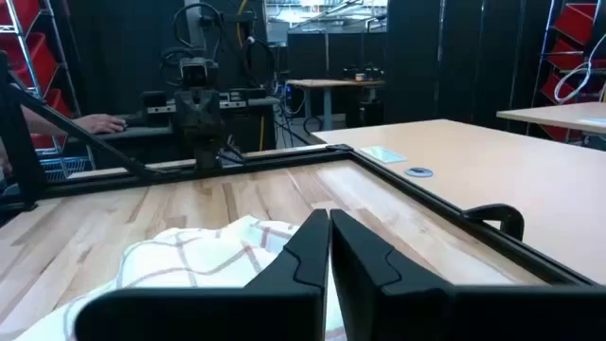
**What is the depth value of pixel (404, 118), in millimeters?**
Looks like 3270 mm.

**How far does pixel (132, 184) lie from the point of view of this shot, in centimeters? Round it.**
Roughly 71 cm from the viewpoint.

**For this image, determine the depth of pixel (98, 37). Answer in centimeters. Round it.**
Its depth is about 233 cm.

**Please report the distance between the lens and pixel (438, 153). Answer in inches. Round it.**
Roughly 40 in from the viewpoint.

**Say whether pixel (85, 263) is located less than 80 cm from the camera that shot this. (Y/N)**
Y

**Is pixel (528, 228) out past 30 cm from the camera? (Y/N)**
Y

